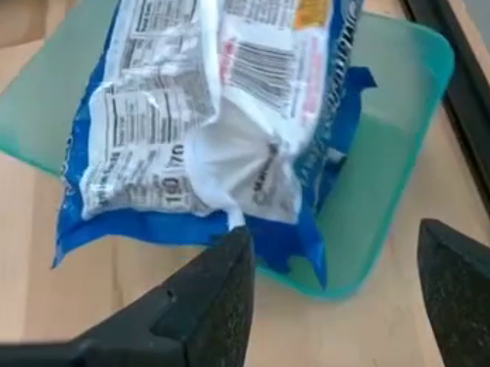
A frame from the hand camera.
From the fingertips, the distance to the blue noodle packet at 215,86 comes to 0.08m.
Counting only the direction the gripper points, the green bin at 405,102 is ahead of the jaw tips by 0.16m.
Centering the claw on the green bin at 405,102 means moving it 0.05m right and 0.00m up.
